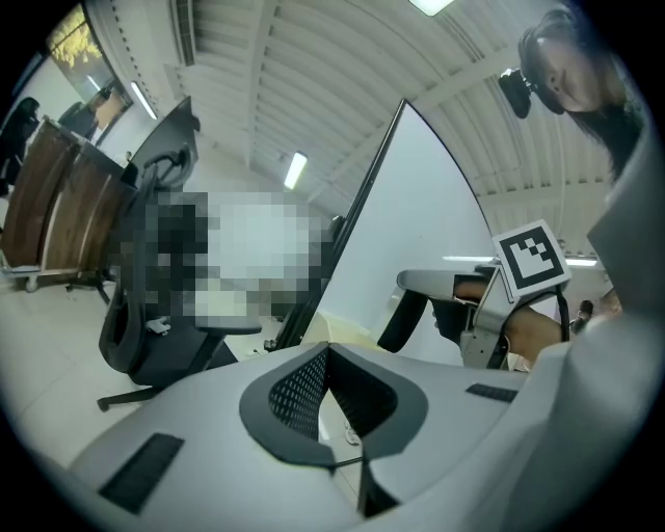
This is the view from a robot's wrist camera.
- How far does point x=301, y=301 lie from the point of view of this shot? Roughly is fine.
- 0.37 m
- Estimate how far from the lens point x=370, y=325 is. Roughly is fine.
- 0.41 m
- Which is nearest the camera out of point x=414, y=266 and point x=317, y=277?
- Point x=317, y=277
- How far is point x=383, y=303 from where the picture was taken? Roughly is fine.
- 0.42 m
